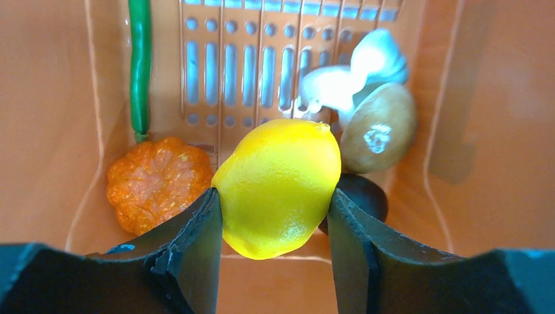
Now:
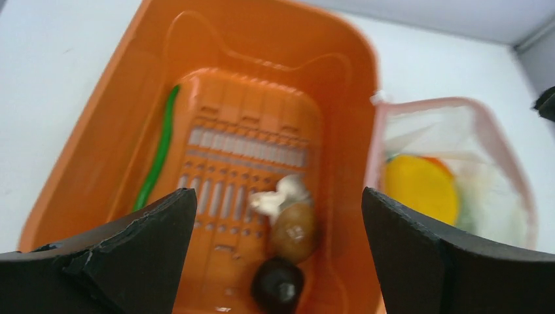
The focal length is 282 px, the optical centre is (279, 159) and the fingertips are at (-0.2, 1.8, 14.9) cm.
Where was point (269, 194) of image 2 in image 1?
[337, 74]
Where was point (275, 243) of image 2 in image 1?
[347, 157]
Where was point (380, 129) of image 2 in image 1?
out of view
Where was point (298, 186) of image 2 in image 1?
[387, 54]
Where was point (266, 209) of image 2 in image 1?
[331, 102]
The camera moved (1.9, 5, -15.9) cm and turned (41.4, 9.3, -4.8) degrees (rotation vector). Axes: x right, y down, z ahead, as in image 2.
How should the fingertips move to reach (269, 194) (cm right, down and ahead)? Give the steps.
Match in image 1: (337, 74)
Lens distortion: small
With the camera's turn undone = (337, 74) rotated by (-41.4, -9.3, 4.8) degrees = (288, 292)
Shift in y = 292 - 194 = 98 px
Pixels from centre = 292 - 159 = 133 px
Depth = (focal length * move down - pixels from centre * move ahead) / shift = (282 * 5 - 133 * (-15.9)) / 98 = (1410 - (-2114.7)) / 98 = 3524.7 / 98 = 36.0 cm
Right of the camera = (x - centre x) * depth / focal length = (269 - 279) * 36.0 / 282 = -1.3 cm
Down from the camera = (y - centre y) * depth / focal length = (194 - 159) * 36.0 / 282 = 4.5 cm
Offset = (right, down, depth) - fingertips = (-1.3, 4.5, 36.0) - (-0.2, 1.8, 14.9) = (-1.1, 2.7, 21.1) cm
Is that point where the fingertips would close? no
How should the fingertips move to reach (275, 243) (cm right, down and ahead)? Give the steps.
Match in image 1: (347, 157)
Lens distortion: small
With the camera's turn undone = (347, 157) rotated by (-41.4, -9.3, 4.8) degrees = (301, 407)
Shift in y = 407 - 243 = 164 px
Pixels from centre = 407 - 159 = 248 px
Depth = (focal length * move down - pixels from centre * move ahead) / shift = (282 * 5 - 248 * (-15.9)) / 164 = (1410 - (-3943.2)) / 164 = 5353.2 / 164 = 32.6 cm
Right of the camera = (x - centre x) * depth / focal length = (275 - 279) * 32.6 / 282 = -0.5 cm
Down from the camera = (y - centre y) * depth / focal length = (243 - 159) * 32.6 / 282 = 9.7 cm
Offset = (right, down, depth) - fingertips = (-0.5, 9.7, 32.6) - (-0.2, 1.8, 14.9) = (-0.3, 7.9, 17.7) cm
Is that point where the fingertips would close? no
